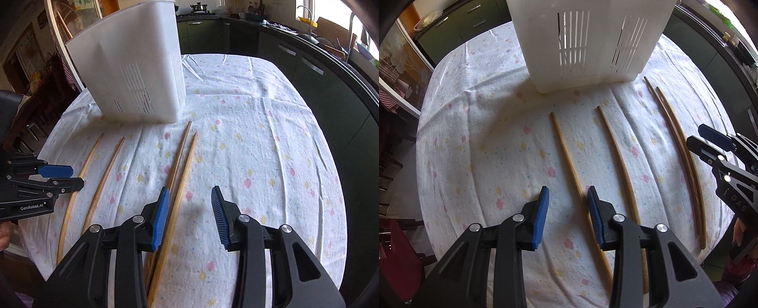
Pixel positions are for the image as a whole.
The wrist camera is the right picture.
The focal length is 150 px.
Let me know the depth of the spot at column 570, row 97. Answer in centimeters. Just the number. 15.1
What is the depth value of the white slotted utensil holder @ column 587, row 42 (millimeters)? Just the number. 95
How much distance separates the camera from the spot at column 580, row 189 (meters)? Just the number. 0.128
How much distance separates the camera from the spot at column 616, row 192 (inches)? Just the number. 5.0
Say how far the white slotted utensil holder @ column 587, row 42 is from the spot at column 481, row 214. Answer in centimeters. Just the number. 18.9
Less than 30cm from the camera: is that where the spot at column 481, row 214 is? Yep.
